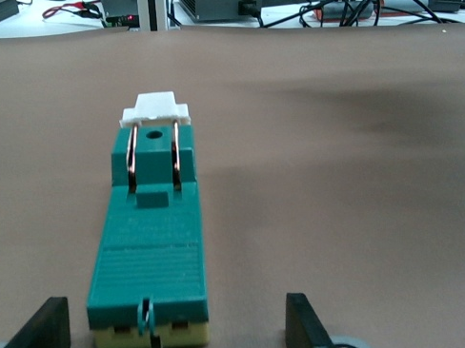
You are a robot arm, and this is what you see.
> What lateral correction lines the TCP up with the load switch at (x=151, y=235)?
Approximately 10 millimetres left.
